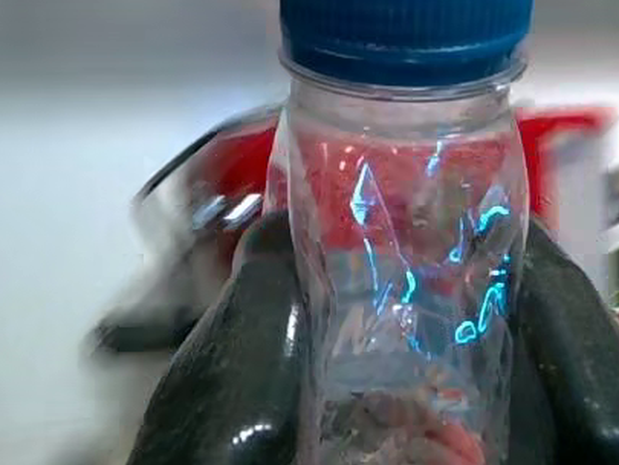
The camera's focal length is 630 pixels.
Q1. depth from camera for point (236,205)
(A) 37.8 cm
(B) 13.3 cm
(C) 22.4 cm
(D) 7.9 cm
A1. A

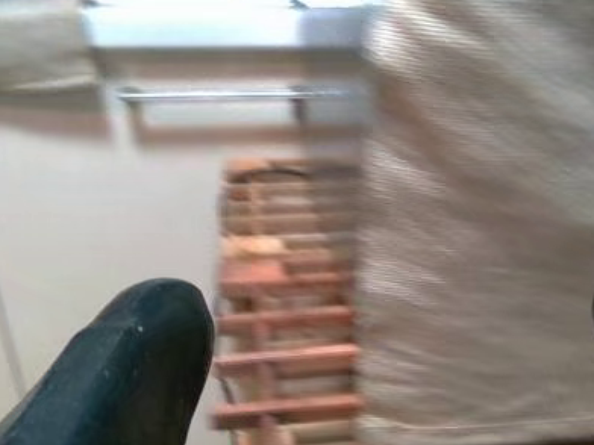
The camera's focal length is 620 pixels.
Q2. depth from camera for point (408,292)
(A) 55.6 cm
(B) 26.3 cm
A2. B

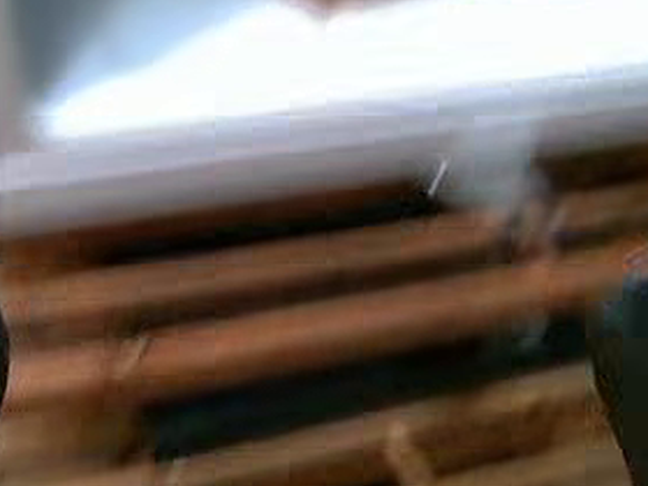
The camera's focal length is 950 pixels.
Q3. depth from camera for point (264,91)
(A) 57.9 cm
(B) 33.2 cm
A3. B

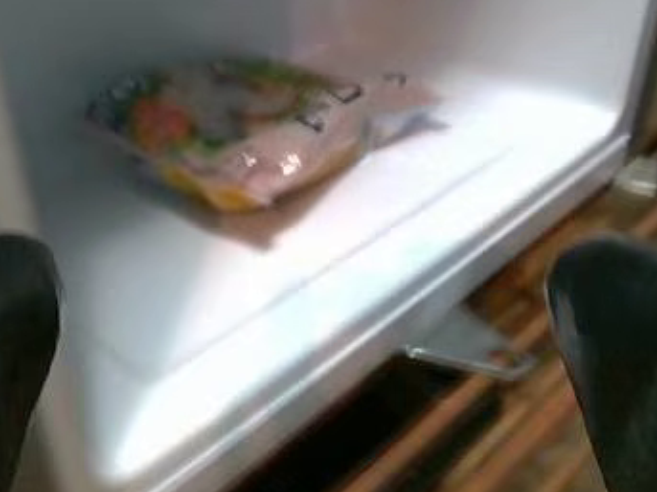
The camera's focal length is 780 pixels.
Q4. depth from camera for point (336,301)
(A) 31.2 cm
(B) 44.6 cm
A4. A

